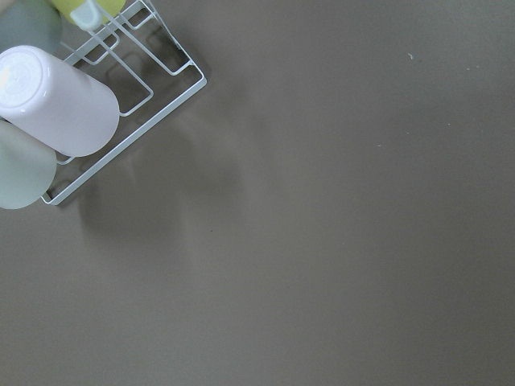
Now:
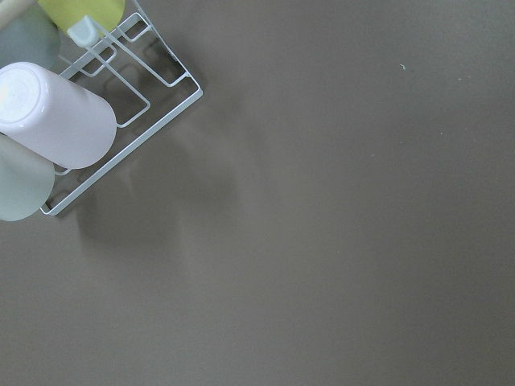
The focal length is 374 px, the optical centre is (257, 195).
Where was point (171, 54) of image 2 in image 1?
[175, 42]
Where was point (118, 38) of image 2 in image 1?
[122, 24]
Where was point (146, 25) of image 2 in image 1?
[150, 12]
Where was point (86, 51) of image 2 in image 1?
[89, 37]
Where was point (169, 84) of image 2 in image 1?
[172, 72]
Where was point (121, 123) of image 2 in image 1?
[124, 112]
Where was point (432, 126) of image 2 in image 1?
[439, 117]
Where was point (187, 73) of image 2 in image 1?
[190, 61]
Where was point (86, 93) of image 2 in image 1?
[89, 79]
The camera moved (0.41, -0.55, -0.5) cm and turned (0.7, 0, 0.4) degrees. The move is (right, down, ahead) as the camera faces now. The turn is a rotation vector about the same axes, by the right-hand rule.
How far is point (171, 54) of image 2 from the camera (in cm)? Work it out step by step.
Match in image 1: (175, 42)
Lens distortion: small
Corrected for the turn = (175, 42) rotated by (-0.7, 0, -0.4) degrees = (174, 48)
Shift in y = 48 - 54 = -6 px, too small to triangulate
Depth ≈ 43.6 cm
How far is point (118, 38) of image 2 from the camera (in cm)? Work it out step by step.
Match in image 1: (122, 24)
Lens distortion: small
Corrected for the turn = (122, 24) rotated by (-0.7, 0, -0.4) degrees = (122, 30)
Shift in y = 30 - 38 = -8 px, too small to triangulate
Depth ≈ 45.8 cm
